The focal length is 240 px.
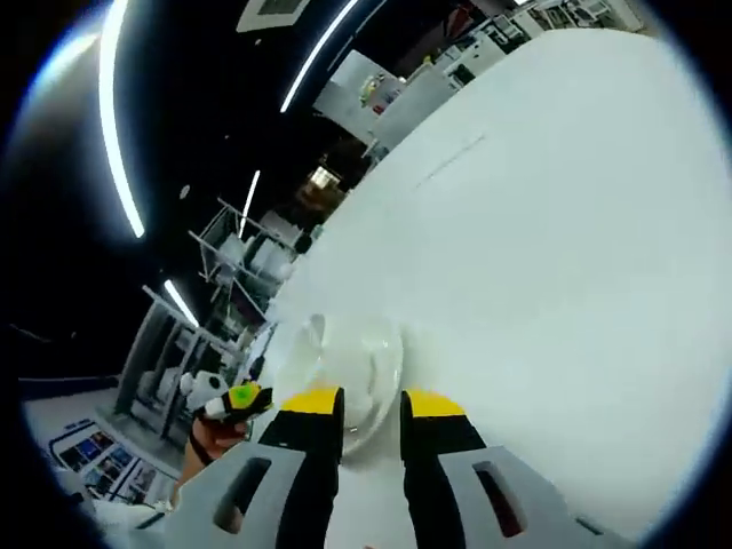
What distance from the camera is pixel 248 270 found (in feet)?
8.391

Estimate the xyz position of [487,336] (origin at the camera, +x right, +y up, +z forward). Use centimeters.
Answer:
(7.7, -4.0, 14.5)

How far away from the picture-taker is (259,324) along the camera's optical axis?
98.7 centimetres

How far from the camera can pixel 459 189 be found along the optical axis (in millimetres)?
287

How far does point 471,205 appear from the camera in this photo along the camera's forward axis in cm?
24.3

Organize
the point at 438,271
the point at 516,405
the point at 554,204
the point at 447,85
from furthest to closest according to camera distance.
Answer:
the point at 447,85, the point at 438,271, the point at 554,204, the point at 516,405

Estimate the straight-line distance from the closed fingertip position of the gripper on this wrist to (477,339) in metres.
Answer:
0.066

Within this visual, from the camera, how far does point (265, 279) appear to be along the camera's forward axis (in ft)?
8.695

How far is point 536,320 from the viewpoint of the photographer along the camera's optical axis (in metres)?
0.119

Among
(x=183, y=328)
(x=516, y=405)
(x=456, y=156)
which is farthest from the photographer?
(x=183, y=328)

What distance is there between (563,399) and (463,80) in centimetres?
323.9

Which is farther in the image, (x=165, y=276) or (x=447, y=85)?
(x=165, y=276)

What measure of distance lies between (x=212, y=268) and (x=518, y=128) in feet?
12.454

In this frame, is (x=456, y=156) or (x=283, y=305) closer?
(x=456, y=156)

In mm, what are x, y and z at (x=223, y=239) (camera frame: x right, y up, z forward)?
(-2039, 502, 2848)

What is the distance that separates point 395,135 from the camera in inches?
39.80

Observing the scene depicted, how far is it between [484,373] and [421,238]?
20.4 cm

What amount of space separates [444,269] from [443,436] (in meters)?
0.176

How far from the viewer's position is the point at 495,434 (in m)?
0.099

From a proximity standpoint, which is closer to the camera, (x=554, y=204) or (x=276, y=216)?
(x=554, y=204)

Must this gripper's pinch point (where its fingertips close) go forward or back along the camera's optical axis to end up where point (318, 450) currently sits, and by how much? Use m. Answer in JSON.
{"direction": "back", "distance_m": 0.066}

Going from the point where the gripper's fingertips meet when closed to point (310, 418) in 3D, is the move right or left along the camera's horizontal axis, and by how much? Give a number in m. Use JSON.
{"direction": "left", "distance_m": 0.035}

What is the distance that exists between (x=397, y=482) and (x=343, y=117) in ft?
19.649

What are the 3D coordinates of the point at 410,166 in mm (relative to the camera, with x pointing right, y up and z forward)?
(93, 270, 548)

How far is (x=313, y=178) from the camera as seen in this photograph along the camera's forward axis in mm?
5291

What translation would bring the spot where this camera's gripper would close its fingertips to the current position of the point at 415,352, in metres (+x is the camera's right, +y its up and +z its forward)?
(0.026, -0.010, 0.068)

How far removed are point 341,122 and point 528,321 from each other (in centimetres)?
599.6
